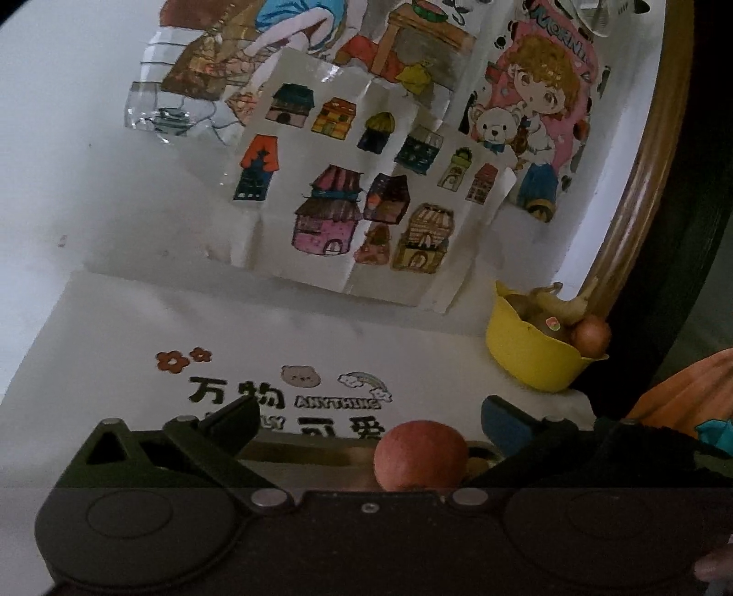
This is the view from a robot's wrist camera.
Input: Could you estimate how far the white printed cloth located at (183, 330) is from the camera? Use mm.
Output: The depth is 315 millimeters.
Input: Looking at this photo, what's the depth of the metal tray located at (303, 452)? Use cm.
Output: I'd estimate 23.9 centimeters.
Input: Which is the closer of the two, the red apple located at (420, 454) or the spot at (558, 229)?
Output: The red apple located at (420, 454) is nearer the lens.
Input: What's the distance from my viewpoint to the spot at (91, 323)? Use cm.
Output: Maybe 25.7 centimeters.
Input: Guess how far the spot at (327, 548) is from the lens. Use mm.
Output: 45 millimeters, roughly.
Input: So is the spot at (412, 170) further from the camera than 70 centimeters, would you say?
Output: no
